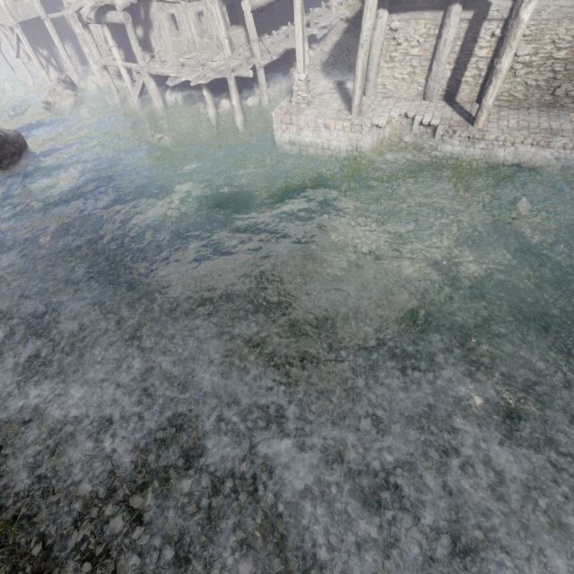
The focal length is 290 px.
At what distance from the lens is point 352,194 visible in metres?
11.3

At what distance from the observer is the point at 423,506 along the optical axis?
16.5 feet

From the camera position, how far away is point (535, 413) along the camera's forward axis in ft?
19.2

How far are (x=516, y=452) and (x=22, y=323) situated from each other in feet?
42.3

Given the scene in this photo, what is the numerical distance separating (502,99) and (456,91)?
1.77 metres

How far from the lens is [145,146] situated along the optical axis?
646 inches

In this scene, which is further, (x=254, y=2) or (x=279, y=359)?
(x=254, y=2)

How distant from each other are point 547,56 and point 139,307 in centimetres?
1652

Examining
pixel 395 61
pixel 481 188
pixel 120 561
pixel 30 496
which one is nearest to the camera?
pixel 120 561

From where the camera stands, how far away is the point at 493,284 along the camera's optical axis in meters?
7.98

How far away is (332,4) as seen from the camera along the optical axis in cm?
1895

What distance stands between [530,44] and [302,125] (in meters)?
8.50

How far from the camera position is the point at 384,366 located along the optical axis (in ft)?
22.4

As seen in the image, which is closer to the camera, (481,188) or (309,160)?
(481,188)

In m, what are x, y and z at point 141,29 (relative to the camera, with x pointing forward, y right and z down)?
(18.05, -9.16, -16.21)

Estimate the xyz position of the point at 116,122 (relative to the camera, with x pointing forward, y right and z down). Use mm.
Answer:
(19172, -11413, -10994)

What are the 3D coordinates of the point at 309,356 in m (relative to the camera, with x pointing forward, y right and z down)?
(7.15, 0.57, 1.73)

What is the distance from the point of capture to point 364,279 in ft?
28.2

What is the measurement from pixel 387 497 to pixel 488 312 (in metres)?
5.16

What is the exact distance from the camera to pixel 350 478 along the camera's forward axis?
539 centimetres

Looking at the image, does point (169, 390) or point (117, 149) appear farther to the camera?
point (117, 149)

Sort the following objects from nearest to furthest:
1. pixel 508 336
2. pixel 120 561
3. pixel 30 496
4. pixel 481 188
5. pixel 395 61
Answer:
pixel 120 561, pixel 30 496, pixel 508 336, pixel 481 188, pixel 395 61

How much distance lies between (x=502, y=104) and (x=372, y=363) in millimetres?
12470
